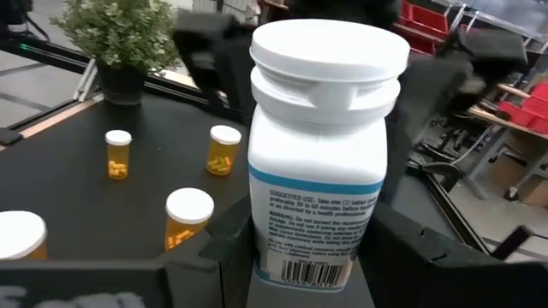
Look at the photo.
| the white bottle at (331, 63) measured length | 8.3 centimetres |
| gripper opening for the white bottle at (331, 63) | 3.5 centimetres |
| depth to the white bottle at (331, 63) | 5.6 centimetres |
